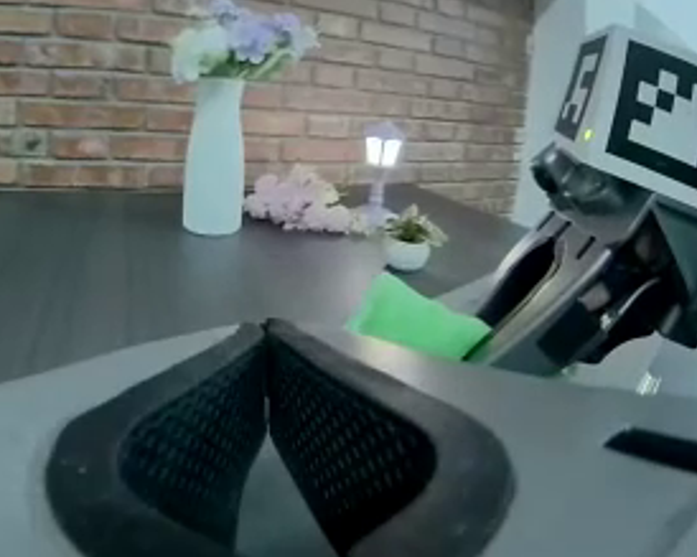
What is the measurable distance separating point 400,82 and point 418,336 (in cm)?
86.8

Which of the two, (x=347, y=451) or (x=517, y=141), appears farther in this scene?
(x=517, y=141)

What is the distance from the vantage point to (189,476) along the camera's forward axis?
3.13 inches

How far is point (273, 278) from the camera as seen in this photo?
477mm

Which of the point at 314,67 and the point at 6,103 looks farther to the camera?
the point at 314,67

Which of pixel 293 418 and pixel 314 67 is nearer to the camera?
pixel 293 418

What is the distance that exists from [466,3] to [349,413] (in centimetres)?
118.3

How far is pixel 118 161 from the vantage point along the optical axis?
24.88 inches

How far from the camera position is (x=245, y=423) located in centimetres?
10.4

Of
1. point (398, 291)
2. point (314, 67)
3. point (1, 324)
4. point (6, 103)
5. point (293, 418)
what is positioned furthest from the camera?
point (314, 67)

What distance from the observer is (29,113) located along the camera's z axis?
19.69 inches

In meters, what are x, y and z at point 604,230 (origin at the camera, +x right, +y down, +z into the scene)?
(0.120, -0.015, 0.175)

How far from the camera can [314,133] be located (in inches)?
32.76

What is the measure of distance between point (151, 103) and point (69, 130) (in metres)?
0.170

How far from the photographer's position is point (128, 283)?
39.6 centimetres

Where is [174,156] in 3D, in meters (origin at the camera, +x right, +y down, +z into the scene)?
(-0.344, -0.229, 0.687)

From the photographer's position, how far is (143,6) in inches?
20.34

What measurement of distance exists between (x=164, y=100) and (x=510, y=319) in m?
0.698

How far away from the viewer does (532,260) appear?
236 millimetres

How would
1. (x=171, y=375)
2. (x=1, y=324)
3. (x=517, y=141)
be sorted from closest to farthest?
(x=171, y=375), (x=1, y=324), (x=517, y=141)

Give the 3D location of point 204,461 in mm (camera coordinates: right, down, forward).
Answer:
(-30, 43, 86)

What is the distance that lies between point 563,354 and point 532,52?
132.5cm

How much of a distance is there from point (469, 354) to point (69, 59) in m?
0.750
